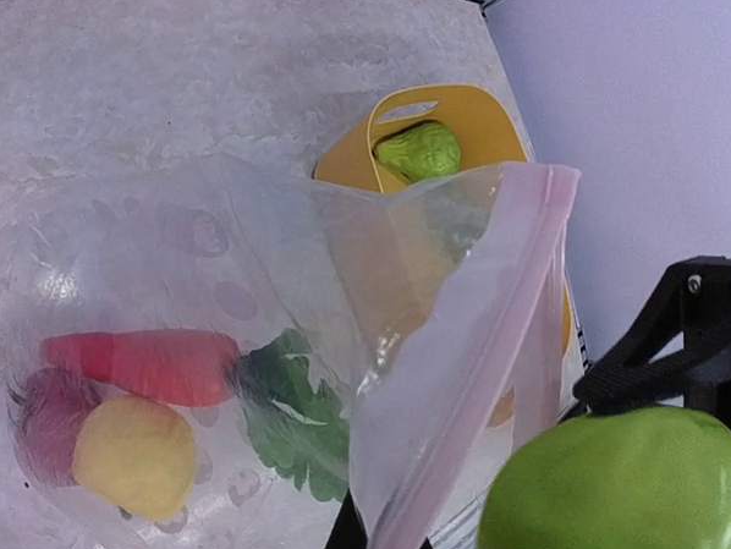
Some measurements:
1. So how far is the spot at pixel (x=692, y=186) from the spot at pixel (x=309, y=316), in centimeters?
My estimate is 59.5 cm.
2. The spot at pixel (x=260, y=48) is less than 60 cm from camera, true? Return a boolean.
True
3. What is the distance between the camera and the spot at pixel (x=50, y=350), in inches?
That's 10.3 in.
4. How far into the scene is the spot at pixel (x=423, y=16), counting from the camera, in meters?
The depth is 0.542 m.
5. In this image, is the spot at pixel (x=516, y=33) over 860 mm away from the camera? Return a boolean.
False
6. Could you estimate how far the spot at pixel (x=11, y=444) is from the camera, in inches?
It's about 9.2 in away.
